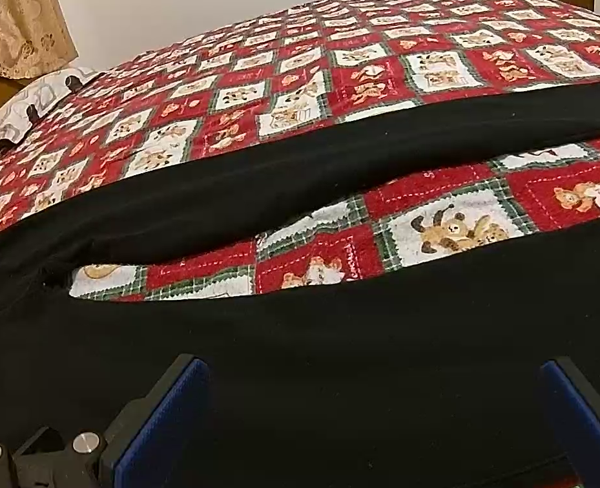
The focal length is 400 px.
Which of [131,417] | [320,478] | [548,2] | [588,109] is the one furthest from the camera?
[548,2]

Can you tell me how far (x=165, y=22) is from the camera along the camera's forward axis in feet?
6.096

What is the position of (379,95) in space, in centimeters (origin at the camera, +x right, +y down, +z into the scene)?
(8.8, -17.3, 43.1)

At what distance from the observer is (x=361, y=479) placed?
0.461 ft

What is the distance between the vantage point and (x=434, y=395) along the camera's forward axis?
15.5 centimetres

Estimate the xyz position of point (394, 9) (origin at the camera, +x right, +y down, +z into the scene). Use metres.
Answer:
(0.214, -0.590, 0.850)

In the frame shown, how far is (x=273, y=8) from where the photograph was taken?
1907 mm

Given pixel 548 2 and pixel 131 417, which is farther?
pixel 548 2

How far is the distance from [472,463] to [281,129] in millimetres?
377

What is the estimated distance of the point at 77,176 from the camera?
0.510m

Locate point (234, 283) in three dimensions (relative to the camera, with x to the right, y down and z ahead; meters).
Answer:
(-0.044, 0.026, 0.261)

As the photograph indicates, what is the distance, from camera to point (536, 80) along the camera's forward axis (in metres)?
0.386

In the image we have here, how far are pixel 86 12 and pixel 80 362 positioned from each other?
2.274 metres

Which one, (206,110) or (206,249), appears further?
(206,110)

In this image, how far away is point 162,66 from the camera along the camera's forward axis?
94.9cm

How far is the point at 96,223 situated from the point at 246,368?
0.235 meters

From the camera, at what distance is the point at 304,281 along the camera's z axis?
0.797ft

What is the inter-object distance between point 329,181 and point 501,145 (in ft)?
0.445

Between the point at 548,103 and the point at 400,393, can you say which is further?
the point at 548,103

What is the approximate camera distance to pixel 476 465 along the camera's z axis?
12.8 centimetres

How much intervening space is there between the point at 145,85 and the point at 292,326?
81.6 cm

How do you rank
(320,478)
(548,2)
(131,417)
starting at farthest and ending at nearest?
(548,2) → (320,478) → (131,417)

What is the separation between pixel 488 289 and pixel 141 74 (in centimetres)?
108.0
